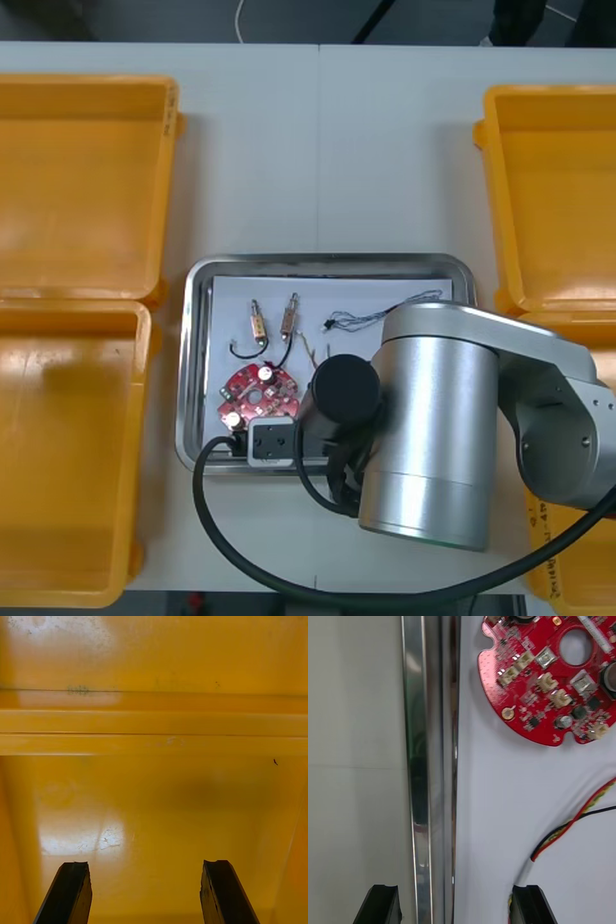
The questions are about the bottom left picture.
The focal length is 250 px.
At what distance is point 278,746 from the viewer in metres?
0.171

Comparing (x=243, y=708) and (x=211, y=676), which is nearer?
(x=243, y=708)

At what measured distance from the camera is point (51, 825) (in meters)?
0.259

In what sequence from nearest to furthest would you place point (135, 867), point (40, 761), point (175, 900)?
point (40, 761) → point (135, 867) → point (175, 900)

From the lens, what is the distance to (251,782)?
0.844 feet

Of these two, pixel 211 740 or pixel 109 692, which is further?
pixel 109 692

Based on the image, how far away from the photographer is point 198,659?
0.674ft

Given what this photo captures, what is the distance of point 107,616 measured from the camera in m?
0.187

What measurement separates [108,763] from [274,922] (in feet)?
0.966

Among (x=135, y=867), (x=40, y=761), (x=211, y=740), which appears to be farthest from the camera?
(x=135, y=867)

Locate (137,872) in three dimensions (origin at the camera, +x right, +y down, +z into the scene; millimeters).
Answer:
(-19, 115, 292)

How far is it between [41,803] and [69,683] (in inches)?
4.76

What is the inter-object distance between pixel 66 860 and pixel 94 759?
0.124 meters

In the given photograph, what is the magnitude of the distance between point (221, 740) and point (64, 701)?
0.113 meters

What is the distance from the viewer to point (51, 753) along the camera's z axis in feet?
0.529

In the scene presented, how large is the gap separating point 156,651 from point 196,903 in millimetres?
289

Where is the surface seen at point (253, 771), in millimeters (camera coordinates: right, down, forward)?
(98, 1, 252)

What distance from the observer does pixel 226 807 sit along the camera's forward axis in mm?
266

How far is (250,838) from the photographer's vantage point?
28.5 centimetres

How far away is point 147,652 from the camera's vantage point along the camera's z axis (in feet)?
0.657

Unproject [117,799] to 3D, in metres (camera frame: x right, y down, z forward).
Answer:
(-0.037, 0.029, 0.252)

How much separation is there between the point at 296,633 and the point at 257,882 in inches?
10.64

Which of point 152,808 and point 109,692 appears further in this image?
point 152,808
